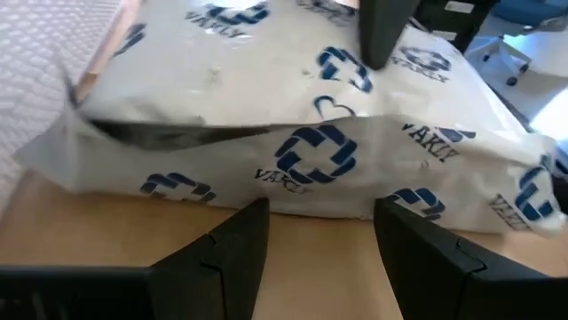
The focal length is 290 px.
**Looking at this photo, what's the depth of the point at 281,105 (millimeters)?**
87 millimeters, roughly.

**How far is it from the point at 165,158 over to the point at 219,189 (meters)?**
roughly 0.022 meters

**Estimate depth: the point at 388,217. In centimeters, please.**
Close to 9.0 centimeters.

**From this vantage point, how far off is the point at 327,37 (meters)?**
Looks like 0.107 meters.

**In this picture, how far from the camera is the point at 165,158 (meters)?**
Depth: 0.094 meters.

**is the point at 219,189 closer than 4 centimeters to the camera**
No.

